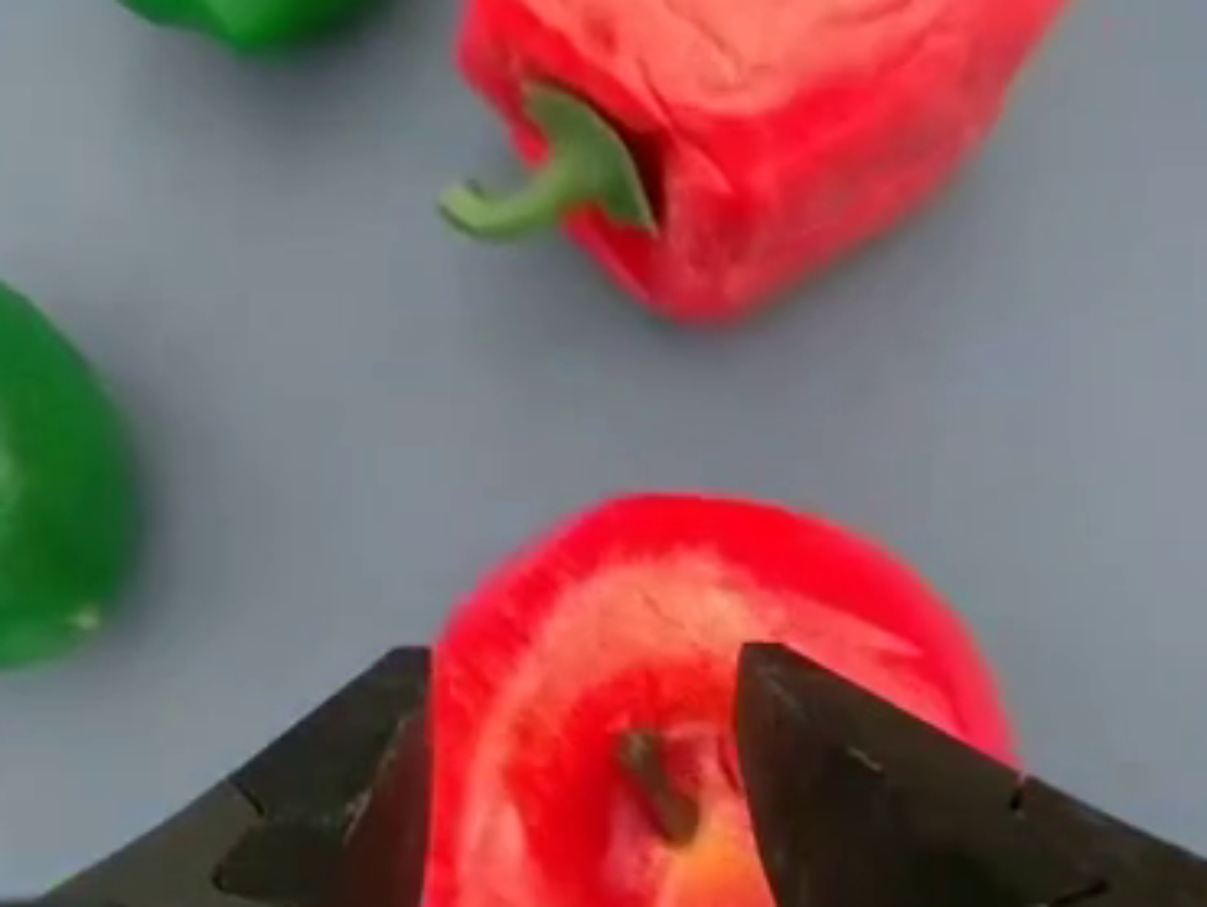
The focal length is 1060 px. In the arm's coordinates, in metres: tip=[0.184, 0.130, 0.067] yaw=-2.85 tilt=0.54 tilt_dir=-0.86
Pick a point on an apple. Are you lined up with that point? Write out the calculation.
Apple: pixel (693, 781)
Going straight down, the gripper lands at: (600, 679)
Offset right in the picture ≈ 0.011 m
Offset up in the picture ≈ -0.012 m
Picture right, in the arm's axes = (cos(yaw), sin(yaw)) = (cos(-2.85), sin(-2.85)) = (-0.958, -0.287)
Picture up, in the arm's axes = (-sin(yaw), cos(yaw)) = (0.287, -0.958)
Move = offset right × picture right + offset up × picture up = 0.011 × (-0.958, -0.287) + (-0.012) × (0.287, -0.958) = (-0.014, 0.008) m
Target = tip + move = (0.184, 0.130) + (-0.014, 0.008) = (0.170, 0.138) m
Length of the move = √((-0.014)² + 0.008²) = 0.016 m
Lined up (within 0.02 m)? 0.016 < 0.02, so yes
